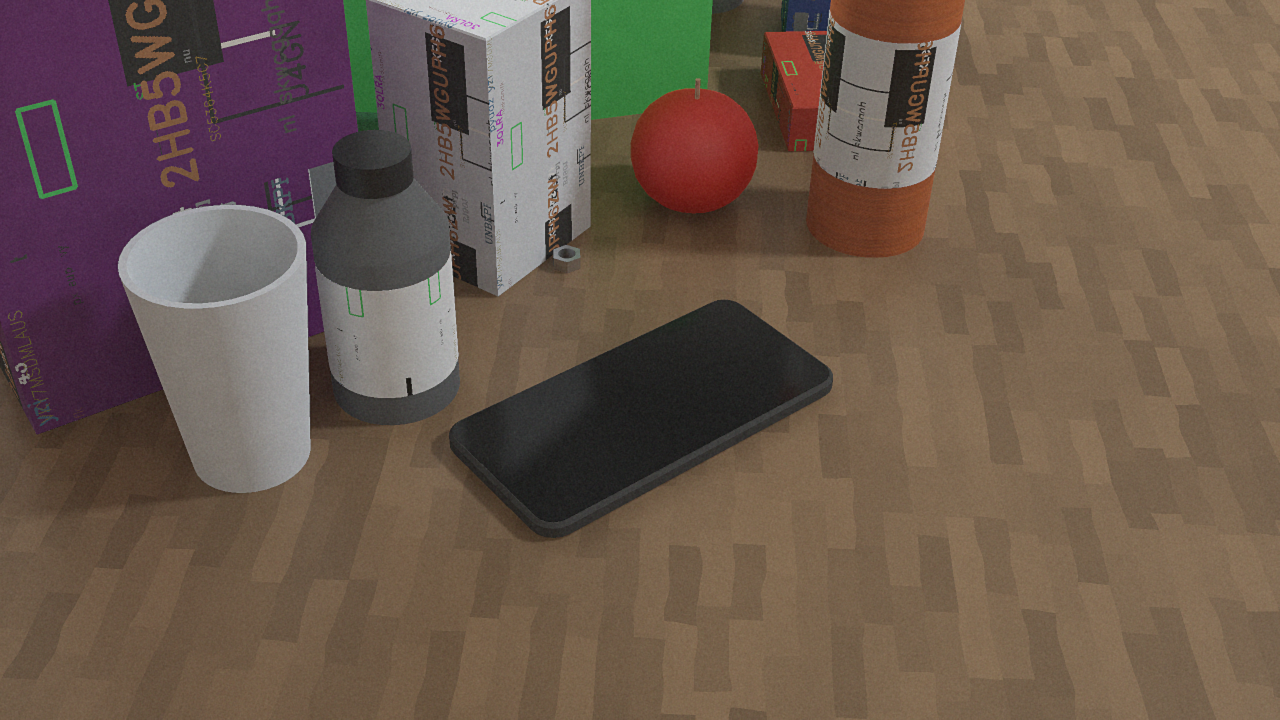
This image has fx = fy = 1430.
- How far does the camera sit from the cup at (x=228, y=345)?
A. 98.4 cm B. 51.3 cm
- B. 51.3 cm
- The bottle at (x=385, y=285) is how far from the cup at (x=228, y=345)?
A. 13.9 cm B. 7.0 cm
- B. 7.0 cm
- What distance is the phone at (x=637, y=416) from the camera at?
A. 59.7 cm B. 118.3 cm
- A. 59.7 cm
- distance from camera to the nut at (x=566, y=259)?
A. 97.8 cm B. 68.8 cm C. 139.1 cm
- B. 68.8 cm
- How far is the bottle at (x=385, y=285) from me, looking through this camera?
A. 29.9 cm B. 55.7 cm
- B. 55.7 cm
